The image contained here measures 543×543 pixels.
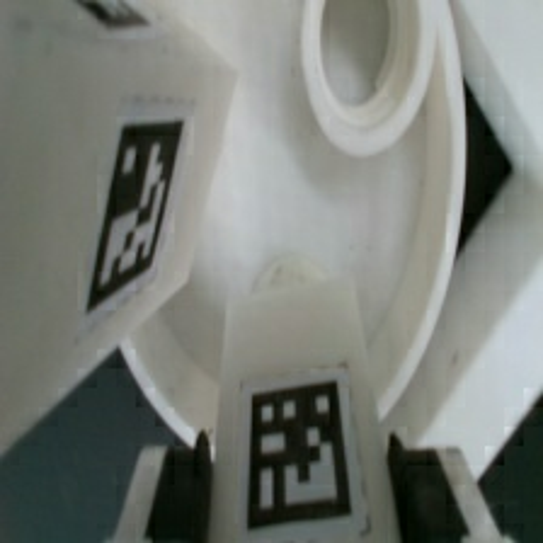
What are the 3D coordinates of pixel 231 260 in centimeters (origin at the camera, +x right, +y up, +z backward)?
(-1.6, 0.1, -13.8)

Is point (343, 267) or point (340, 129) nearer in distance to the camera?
point (340, 129)

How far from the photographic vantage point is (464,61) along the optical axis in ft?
0.359

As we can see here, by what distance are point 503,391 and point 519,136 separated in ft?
0.139

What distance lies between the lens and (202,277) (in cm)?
13.9

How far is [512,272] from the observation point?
4.54 inches

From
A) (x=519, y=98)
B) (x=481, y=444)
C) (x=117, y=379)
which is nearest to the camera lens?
(x=519, y=98)

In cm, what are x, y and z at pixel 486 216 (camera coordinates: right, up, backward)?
(7.2, 1.0, -13.2)

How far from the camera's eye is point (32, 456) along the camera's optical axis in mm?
164

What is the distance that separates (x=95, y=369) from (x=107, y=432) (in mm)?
17

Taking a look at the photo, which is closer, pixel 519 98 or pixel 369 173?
pixel 519 98

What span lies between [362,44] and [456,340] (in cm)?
6.1

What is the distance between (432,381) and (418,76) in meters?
0.055

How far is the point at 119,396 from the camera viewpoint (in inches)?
6.15

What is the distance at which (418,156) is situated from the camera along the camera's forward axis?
12.3 cm

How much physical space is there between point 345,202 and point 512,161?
53 millimetres

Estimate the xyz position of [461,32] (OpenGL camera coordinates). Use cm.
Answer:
(4.9, 3.5, -10.1)

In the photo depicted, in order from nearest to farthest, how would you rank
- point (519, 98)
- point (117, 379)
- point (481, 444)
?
point (519, 98) → point (481, 444) → point (117, 379)

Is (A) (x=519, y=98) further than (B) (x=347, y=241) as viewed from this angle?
No

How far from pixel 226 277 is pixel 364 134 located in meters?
0.057

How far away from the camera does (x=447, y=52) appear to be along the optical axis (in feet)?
0.335

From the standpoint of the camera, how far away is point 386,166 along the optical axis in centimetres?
12.7

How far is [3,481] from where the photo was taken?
167mm
